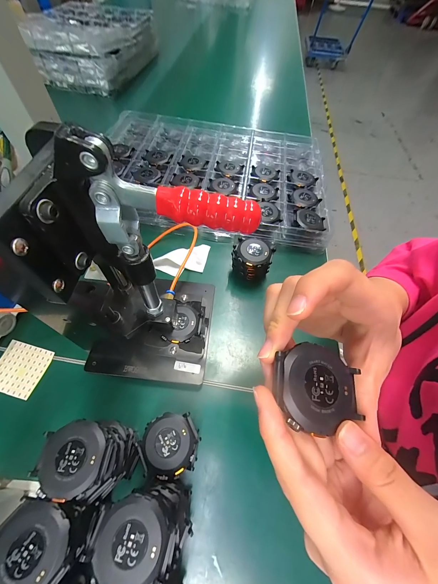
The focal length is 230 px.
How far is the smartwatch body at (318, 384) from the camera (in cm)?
13.1
